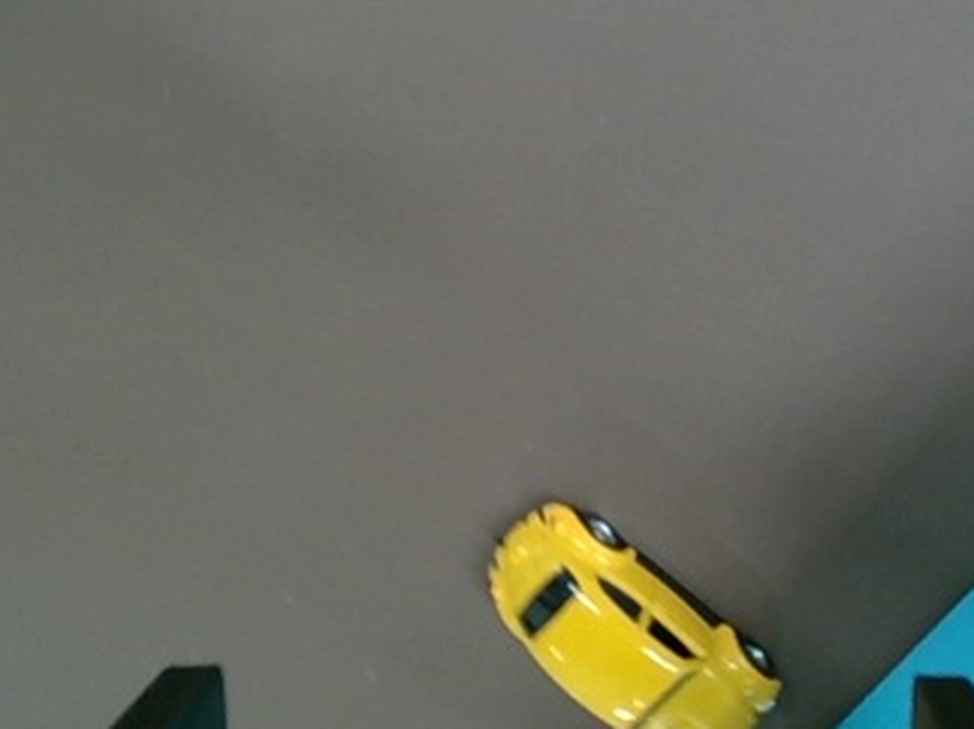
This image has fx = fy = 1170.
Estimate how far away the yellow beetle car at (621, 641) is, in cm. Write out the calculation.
True size ≈ 5.0 cm
Endpoints: (577, 697), (673, 578)
Size in the image = √((673 − 577)² + (697 − 578)²) = 153 px
Distance from the camera = focal length × true size ÷ size in the image = 1170 × 5.0 ÷ 153 = 38.2 cm
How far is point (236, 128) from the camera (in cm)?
37.9
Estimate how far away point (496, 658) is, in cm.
41.3
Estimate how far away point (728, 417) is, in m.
0.39
